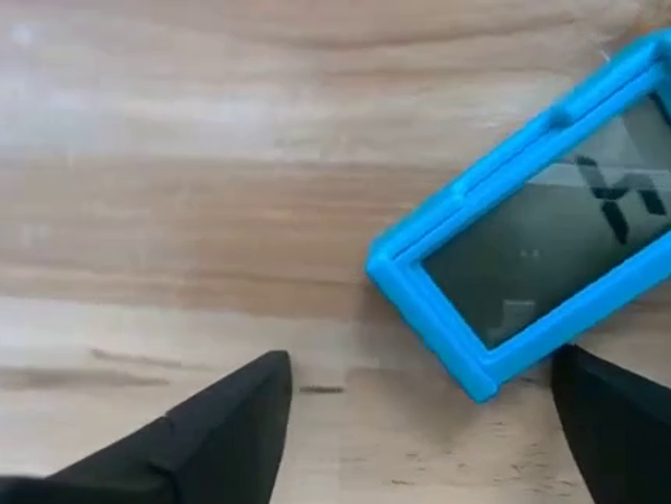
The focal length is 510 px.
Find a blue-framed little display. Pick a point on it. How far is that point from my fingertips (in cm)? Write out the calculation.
Where the fingertips would meet: at (433, 366), depth ~ 10.9 cm
Blue-framed little display: at (579, 211), depth ~ 8.6 cm
Ahead = object depth - fingertip depth = 8.6 - 10.9 = -2.3 cm
Right of the fingertips ~ 2.3 cm
Down from the fingertips ~ -3.0 cm
Total distance = sqrt(ahead**2 + right**2 + down**2) = sqrt((-2.3)**2 + 2.3**2 + (-3.0)**2) = 4.4 cm
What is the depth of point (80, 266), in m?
0.102
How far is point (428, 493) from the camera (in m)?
0.120
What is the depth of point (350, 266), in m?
0.101
